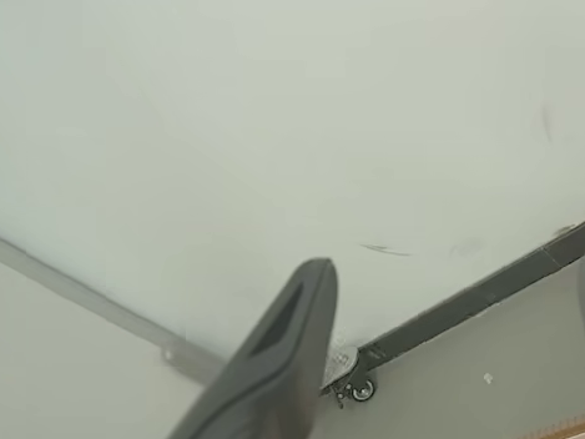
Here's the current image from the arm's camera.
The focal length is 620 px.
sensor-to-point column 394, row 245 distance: 73.3 cm
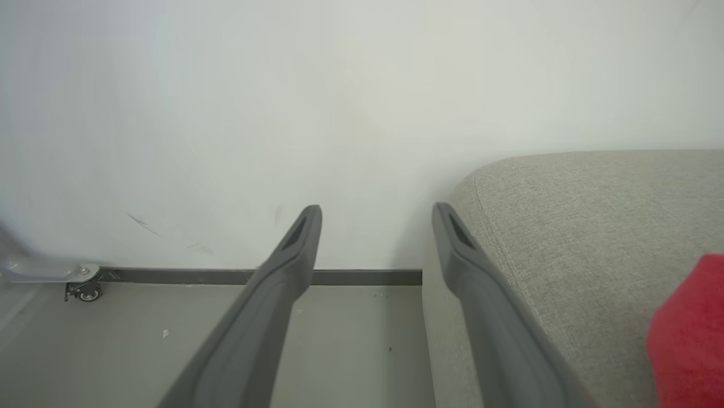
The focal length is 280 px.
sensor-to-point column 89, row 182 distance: 44.1 cm
